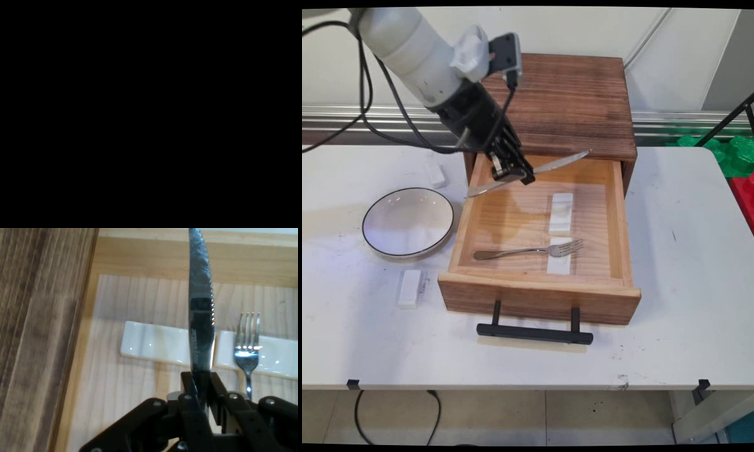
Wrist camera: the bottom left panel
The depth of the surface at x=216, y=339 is 35.4cm.
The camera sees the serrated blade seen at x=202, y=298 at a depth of 15.8cm.
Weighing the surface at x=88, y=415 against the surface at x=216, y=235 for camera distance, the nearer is the surface at x=216, y=235.
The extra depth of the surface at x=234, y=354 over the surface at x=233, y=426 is 21.4cm.
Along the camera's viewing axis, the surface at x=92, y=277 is 40.5cm out.
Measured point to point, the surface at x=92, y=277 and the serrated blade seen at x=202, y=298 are 27.8cm apart.
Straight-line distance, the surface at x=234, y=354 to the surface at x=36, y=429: 22.4cm.
